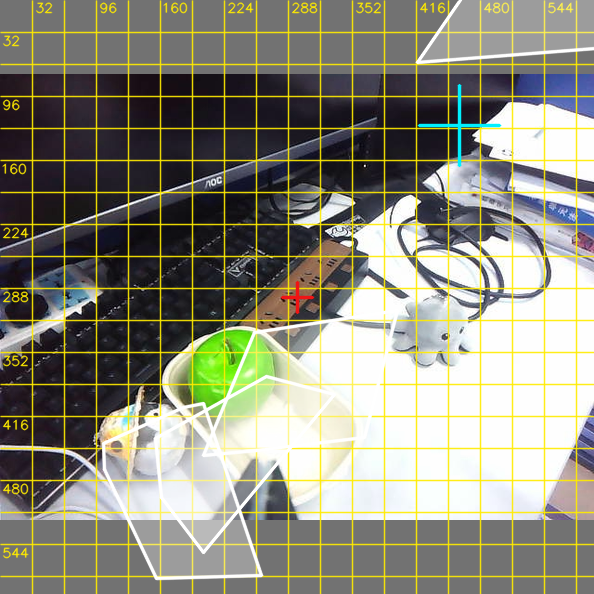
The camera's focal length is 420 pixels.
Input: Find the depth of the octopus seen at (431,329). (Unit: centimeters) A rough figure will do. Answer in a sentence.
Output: The distance from the camera to the octopus seen at (431,329) is 46cm.
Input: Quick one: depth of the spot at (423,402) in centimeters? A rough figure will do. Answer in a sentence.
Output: From where the picture was taken, the spot at (423,402) is about 44cm away.
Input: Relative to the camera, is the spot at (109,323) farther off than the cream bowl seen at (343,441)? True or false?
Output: true
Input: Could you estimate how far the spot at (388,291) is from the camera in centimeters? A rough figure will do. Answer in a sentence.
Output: The estimated depth of the spot at (388,291) from the camera is 57cm.
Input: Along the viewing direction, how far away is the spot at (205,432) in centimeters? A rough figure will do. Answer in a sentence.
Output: The spot at (205,432) appears at a camera distance of 34cm.
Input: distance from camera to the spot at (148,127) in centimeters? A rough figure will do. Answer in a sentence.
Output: From the viewpoint of this photo, the spot at (148,127) is 40cm away.
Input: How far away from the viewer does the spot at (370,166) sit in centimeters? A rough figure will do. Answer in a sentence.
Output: In camera coordinates, the spot at (370,166) has a depth of 74cm.
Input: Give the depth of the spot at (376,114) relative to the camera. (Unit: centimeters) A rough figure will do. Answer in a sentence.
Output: From the viewpoint of this photo, the spot at (376,114) is 67cm away.
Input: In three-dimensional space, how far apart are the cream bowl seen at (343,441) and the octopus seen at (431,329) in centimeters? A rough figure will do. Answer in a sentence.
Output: The distance from the cream bowl seen at (343,441) to the octopus seen at (431,329) is 16cm.
